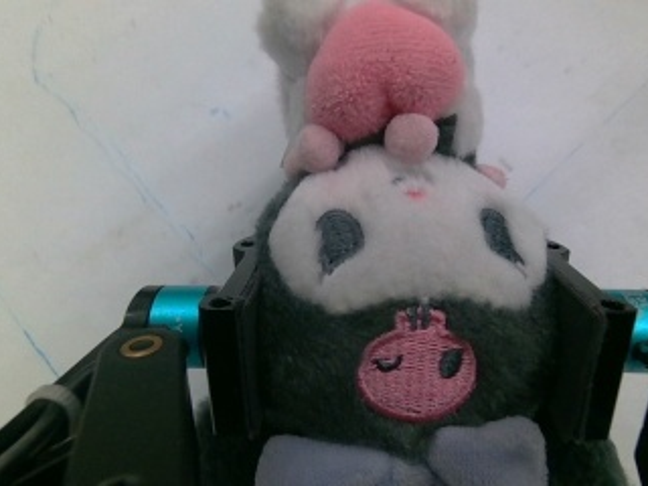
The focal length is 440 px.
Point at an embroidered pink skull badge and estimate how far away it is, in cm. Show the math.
Location: (420, 365)
Edges: (379, 336), (458, 405)
Apparent span = sqrt((458 - 379)^2 + (405 - 336)^2) = 105 px
Actual span ≈ 1.4 cm
Distance from the camera = focal length * actual span / apparent span = 440 * 1.4 / 105 = 5.9 cm
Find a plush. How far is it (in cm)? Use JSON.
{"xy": [408, 329], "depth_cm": 5.9}
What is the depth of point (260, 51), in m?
0.15
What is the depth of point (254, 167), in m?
0.14
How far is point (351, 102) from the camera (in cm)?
6.8
